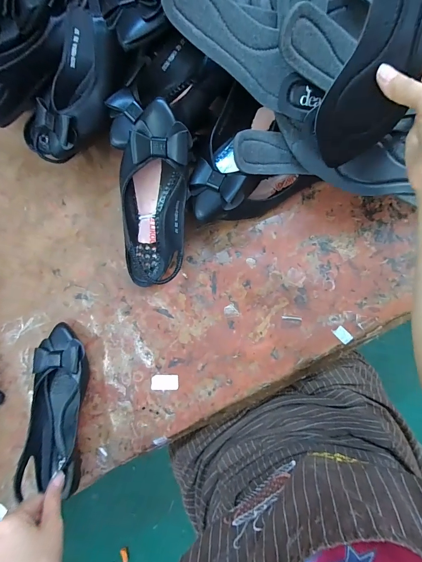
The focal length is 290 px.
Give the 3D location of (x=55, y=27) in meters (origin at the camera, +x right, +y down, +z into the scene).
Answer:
(-0.198, -0.323, 0.366)

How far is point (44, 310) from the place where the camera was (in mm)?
492

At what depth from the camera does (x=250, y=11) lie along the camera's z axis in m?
0.307

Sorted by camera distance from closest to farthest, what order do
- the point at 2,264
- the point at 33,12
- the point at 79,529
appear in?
the point at 33,12
the point at 2,264
the point at 79,529

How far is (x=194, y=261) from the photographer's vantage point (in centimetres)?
45.2

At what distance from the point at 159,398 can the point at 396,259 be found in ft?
1.304

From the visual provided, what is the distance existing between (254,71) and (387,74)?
0.148m

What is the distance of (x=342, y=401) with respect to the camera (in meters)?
0.446

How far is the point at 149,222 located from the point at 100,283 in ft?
0.443

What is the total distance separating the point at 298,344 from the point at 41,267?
1.403 ft

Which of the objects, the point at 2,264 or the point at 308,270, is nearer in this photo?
the point at 308,270

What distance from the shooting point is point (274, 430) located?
1.418ft

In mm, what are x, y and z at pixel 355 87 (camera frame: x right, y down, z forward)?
(134, -179, 260)

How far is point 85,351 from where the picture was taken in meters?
0.459

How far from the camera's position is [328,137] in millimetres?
307

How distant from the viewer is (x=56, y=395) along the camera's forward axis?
0.471 meters

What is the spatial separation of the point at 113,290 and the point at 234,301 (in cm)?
19.4

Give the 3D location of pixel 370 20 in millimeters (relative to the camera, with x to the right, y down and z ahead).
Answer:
(129, -211, 224)

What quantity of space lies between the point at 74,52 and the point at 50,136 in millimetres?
115

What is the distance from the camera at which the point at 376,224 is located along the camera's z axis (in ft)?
1.356

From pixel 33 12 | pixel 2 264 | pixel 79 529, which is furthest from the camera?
pixel 79 529

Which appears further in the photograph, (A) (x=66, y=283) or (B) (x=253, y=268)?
(A) (x=66, y=283)

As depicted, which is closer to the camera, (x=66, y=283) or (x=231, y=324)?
(x=231, y=324)
